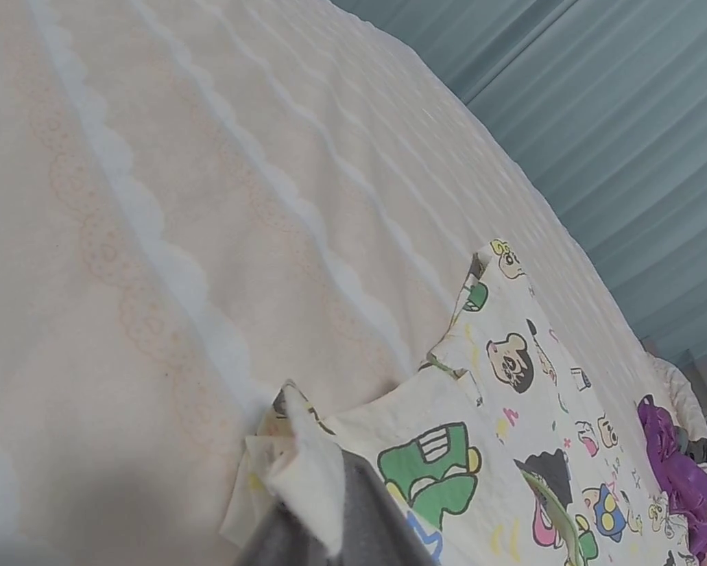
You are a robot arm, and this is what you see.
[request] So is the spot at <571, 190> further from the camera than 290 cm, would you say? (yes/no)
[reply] No
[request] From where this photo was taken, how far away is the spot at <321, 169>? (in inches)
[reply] 8.4 in
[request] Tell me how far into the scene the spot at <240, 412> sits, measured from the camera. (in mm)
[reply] 101 mm
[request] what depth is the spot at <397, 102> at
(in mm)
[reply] 454 mm
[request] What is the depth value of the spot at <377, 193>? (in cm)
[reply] 24.7 cm
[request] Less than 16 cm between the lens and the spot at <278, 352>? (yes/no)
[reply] Yes
